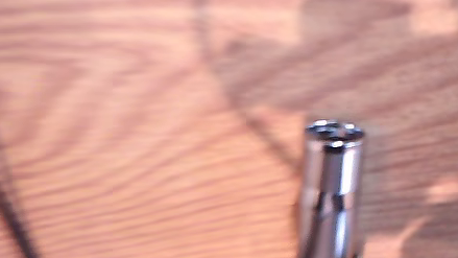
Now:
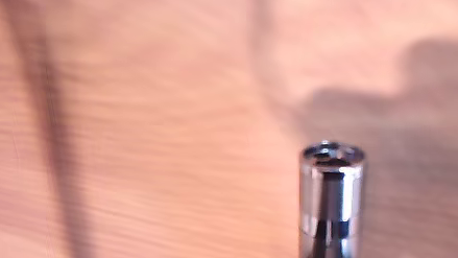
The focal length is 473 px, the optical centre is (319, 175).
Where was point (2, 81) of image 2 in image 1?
out of view
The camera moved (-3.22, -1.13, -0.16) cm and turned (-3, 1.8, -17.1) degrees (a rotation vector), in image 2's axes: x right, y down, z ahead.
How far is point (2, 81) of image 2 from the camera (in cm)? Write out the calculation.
Match in image 1: out of view, so can't triangulate
Estimated depth ≈ 19.2 cm
